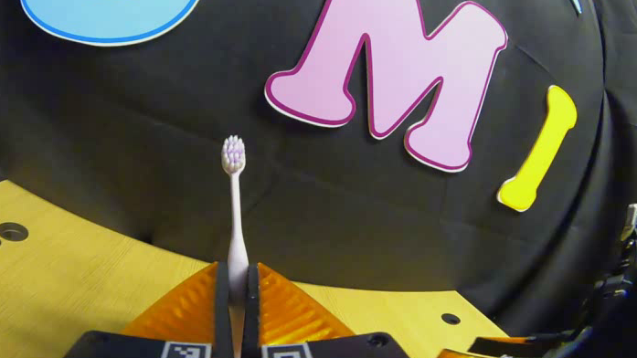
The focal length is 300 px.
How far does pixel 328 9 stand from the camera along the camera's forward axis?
279mm

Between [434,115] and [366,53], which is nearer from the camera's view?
[366,53]

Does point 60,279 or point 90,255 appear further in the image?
point 90,255

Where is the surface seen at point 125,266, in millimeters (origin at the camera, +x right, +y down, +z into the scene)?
(-260, 155, 336)

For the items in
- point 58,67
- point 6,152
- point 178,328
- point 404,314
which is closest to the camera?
point 178,328

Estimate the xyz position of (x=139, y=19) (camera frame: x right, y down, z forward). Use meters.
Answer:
(-0.185, -0.194, 0.226)

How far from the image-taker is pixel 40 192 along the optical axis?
32.4 centimetres

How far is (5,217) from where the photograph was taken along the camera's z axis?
0.800ft

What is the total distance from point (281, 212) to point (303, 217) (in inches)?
1.34

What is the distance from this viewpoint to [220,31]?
262 millimetres

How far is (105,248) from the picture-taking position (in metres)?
0.34

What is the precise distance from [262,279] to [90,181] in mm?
356

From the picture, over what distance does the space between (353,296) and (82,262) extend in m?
0.46

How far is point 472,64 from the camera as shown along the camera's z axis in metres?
0.35

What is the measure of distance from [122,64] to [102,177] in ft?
0.61

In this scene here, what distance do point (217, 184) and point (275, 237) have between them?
0.419 feet

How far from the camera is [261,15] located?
266mm

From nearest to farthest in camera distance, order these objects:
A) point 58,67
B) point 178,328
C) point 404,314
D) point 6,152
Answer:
point 178,328 → point 58,67 → point 6,152 → point 404,314

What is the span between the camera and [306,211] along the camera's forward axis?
40.0cm

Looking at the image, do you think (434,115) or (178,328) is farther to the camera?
(434,115)

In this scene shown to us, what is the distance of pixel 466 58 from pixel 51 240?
0.66 m

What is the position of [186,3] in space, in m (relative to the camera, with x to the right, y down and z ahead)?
(-0.130, -0.212, 0.234)

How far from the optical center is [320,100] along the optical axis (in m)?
0.32
